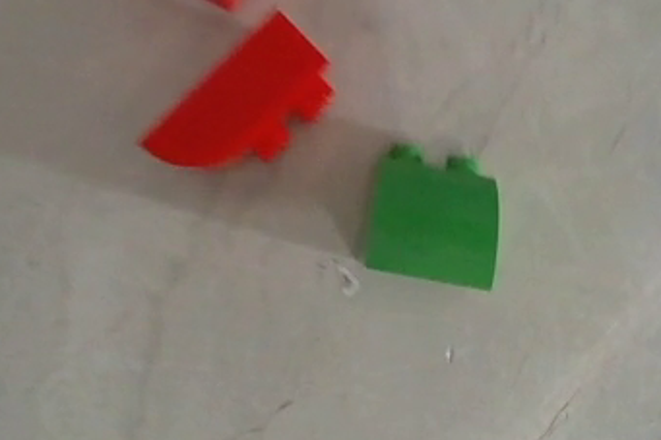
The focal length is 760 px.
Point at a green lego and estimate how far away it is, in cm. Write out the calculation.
Position in the image: (433, 225)
Edges: (368, 204), (498, 226)
Size in pixels = √((498 − 368)² + (226 − 204)²) = 132 px
True size ≈ 3.2 cm
Depth = focal length × true size / size in pixels = 760 × 3.2 / 132 = 18.4 cm
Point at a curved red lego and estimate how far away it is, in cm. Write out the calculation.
Position in the image: (237, 95)
Edges: (190, 165), (315, 46)
Size in pixels = √((315 − 190)² + (165 − 46)²) = 173 px
True size ≈ 4.2 cm
Depth = focal length × true size / size in pixels = 760 × 4.2 / 173 = 18.5 cm
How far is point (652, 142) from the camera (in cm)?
21.6
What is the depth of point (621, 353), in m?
0.21
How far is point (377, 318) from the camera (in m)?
0.21
